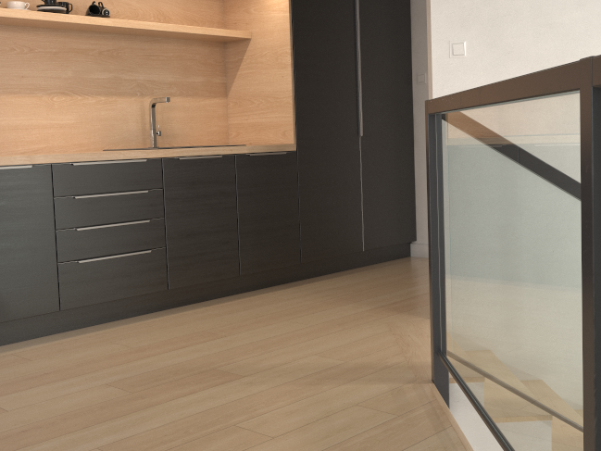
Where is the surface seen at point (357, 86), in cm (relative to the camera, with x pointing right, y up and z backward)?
(38, 91, -535)

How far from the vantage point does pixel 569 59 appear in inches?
149

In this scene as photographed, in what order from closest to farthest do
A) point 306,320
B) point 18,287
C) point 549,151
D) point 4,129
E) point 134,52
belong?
point 549,151, point 18,287, point 306,320, point 4,129, point 134,52

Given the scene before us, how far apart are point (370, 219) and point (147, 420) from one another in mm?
3075

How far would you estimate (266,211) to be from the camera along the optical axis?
4811 mm

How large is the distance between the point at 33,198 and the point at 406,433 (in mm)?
2145

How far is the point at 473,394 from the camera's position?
238cm

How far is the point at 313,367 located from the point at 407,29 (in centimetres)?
324

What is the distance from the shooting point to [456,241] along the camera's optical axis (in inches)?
100.0

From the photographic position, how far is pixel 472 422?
2995 millimetres

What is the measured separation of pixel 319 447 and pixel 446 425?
41cm

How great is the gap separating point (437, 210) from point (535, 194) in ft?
3.81

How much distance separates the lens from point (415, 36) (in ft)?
18.8

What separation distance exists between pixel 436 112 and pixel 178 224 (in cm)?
205

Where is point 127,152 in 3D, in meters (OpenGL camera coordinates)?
(-0.86, 0.37, -4.11)

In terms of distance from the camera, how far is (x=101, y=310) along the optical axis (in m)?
4.11

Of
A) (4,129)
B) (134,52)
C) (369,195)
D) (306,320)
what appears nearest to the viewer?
(306,320)

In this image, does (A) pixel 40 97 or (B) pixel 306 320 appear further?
(A) pixel 40 97

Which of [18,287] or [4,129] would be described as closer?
[18,287]

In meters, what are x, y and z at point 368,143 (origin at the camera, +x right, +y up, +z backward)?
(0.45, 0.55, -5.45)

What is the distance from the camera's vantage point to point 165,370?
3.23m

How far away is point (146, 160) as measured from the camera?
419 cm

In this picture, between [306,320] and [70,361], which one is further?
[306,320]
